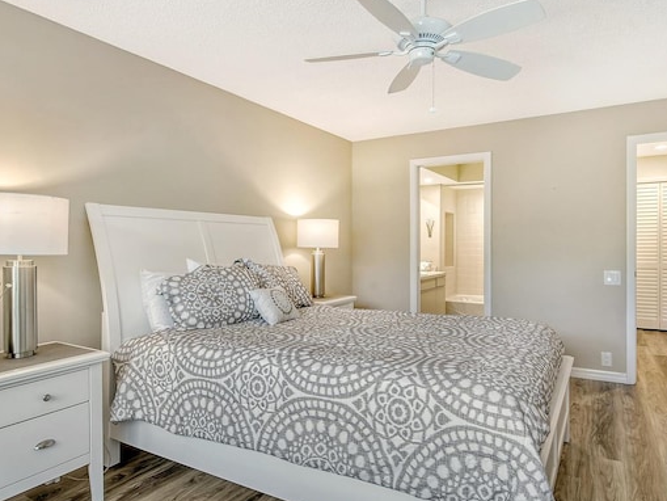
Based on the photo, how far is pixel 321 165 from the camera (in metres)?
4.95

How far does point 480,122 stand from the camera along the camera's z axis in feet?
15.4

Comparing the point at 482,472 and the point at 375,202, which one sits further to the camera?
the point at 375,202

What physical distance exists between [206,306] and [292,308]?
61 cm

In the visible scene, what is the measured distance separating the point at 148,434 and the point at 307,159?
3.03 metres

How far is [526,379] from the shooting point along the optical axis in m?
1.81

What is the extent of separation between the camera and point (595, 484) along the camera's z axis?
2.40 metres

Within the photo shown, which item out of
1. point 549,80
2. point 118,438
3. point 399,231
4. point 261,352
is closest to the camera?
point 261,352

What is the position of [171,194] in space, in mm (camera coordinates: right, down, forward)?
(-1154, -395, 3296)

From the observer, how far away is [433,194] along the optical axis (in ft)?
22.5

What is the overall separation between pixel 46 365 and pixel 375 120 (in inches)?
139

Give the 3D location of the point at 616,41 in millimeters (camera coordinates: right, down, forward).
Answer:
(1710, -1263, 2829)

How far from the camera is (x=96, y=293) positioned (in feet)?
9.18

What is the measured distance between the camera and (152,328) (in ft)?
8.85

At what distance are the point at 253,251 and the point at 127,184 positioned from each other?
3.68 ft

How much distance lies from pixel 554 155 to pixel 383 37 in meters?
2.47

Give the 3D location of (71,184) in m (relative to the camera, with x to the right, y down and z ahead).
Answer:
(-1.52, -0.38, 2.69)

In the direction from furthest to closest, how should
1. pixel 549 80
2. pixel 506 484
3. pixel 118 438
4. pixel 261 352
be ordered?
1. pixel 549 80
2. pixel 118 438
3. pixel 261 352
4. pixel 506 484

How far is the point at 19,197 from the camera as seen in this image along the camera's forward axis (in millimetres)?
2012

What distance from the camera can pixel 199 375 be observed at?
2.20 metres

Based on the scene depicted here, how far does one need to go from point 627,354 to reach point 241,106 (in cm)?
399

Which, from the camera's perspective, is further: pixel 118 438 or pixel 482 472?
pixel 118 438

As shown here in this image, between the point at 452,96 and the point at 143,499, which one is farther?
the point at 452,96
